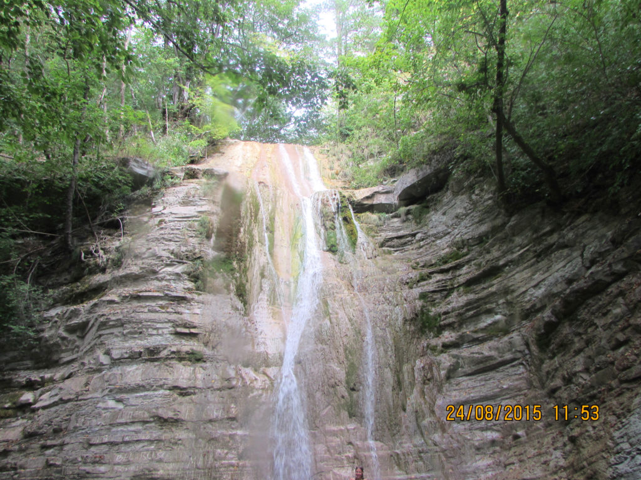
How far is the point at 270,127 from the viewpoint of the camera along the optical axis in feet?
67.9

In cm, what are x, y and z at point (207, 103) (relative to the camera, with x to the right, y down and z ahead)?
(-485, -587, 1517)

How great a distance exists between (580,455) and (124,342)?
309 inches

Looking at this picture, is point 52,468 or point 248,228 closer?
point 52,468

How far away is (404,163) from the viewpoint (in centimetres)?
1303

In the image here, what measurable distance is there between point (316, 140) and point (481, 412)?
16766 mm

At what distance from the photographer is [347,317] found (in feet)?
27.7

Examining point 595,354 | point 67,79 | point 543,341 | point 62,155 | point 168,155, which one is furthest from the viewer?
point 168,155

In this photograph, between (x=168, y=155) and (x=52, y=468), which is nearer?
(x=52, y=468)

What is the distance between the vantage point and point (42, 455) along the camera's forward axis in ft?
20.1

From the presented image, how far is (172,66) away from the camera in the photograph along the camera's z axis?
51.5ft

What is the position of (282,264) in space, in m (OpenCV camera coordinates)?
(-1.07, 0.68, 9.98)

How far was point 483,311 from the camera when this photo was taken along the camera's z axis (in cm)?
712

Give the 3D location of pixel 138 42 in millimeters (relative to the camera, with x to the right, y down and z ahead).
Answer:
(-8774, -9526, 17000)

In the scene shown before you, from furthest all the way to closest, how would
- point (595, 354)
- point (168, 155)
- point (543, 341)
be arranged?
point (168, 155) > point (543, 341) > point (595, 354)

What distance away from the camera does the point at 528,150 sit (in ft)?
21.0

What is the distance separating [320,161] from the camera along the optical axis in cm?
1647

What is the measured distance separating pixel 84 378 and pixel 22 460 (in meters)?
1.48

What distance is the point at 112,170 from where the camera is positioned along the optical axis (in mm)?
10547

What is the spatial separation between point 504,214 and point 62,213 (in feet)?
39.2

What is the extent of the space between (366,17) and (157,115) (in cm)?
1397

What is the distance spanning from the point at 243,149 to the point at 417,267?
1071 cm

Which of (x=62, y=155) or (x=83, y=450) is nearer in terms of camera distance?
(x=83, y=450)
